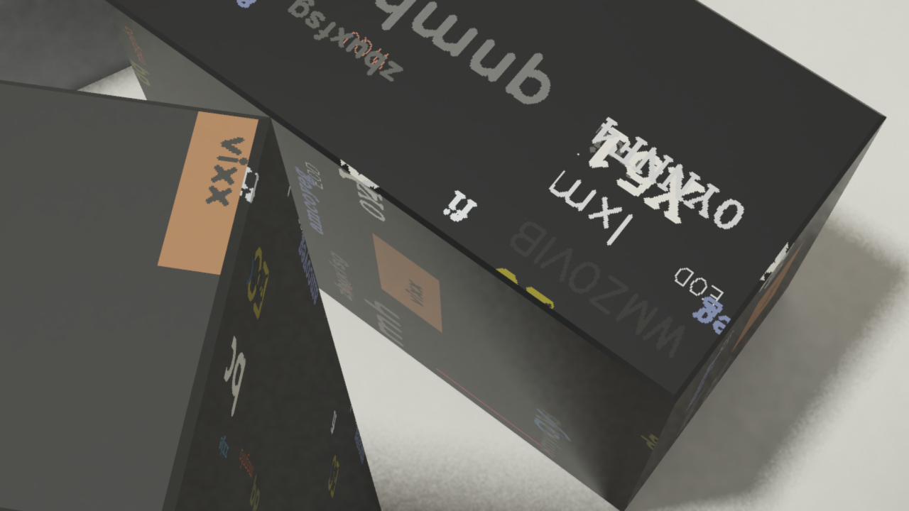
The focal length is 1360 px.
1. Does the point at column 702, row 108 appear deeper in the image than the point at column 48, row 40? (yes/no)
no
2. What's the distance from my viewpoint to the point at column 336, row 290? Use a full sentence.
The point at column 336, row 290 has a depth from the camera of 11 in.
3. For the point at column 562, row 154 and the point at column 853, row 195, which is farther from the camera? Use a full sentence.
Comparing how far the point at column 562, row 154 and the point at column 853, row 195 are from the camera, the farther is the point at column 853, row 195.
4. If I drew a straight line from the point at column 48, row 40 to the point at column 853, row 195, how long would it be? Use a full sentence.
The straight-line distance between the point at column 48, row 40 and the point at column 853, row 195 is 7 in.
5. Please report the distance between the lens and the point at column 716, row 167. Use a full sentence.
The camera sees the point at column 716, row 167 at a depth of 9 in.
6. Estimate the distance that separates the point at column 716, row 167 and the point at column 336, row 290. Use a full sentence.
The Euclidean distance from the point at column 716, row 167 to the point at column 336, row 290 measures 4 in.
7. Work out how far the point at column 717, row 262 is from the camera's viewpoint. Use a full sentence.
The distance between the camera and the point at column 717, row 262 comes out to 8 in.
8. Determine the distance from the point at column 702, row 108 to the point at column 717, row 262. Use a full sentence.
The point at column 702, row 108 and the point at column 717, row 262 sit about 1 in from each other.
